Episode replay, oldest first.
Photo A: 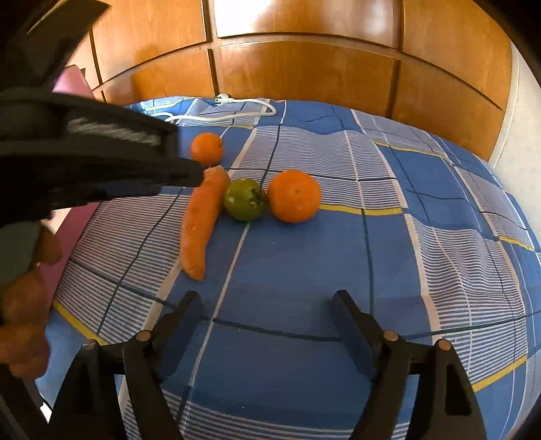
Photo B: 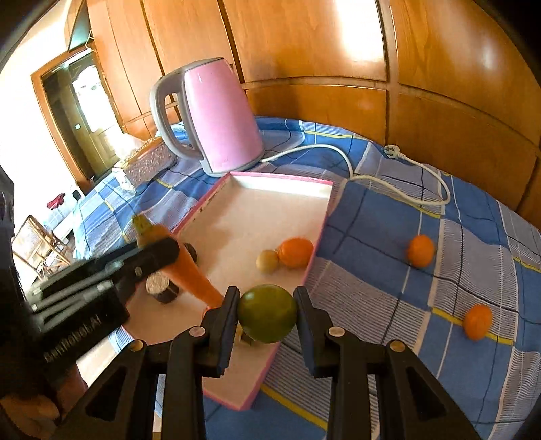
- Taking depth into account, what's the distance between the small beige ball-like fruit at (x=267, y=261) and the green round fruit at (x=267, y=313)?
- 126 mm
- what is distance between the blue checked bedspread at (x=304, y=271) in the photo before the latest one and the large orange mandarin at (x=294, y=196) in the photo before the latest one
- 51 mm
